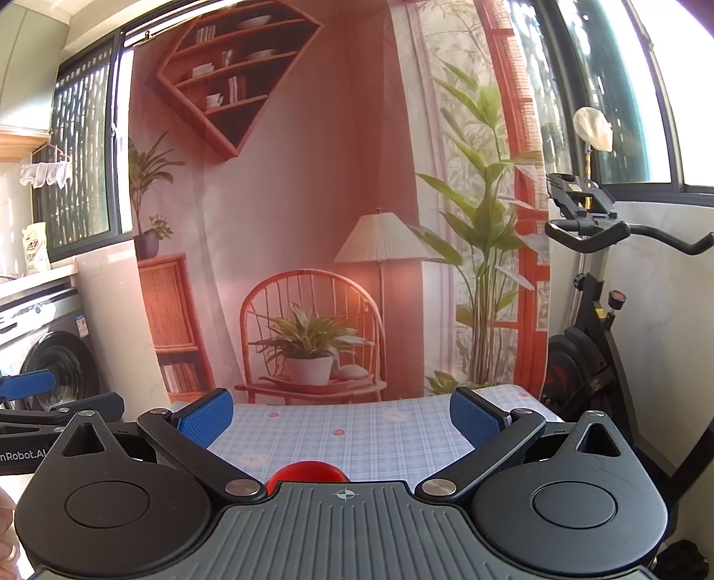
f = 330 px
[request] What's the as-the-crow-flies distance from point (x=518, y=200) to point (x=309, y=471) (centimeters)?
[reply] 82.9
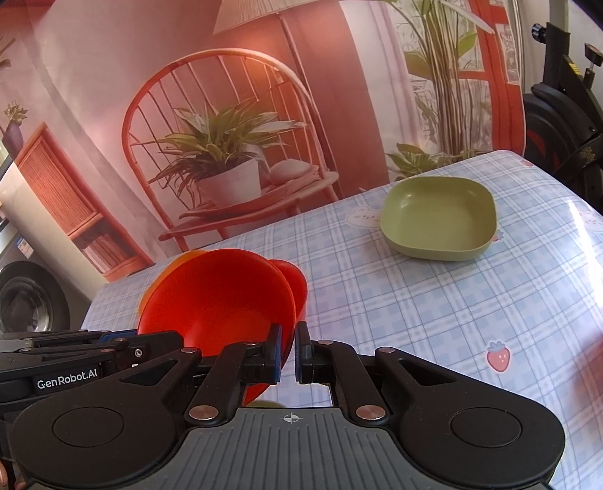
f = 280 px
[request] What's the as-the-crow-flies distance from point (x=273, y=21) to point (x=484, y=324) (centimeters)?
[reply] 54.1
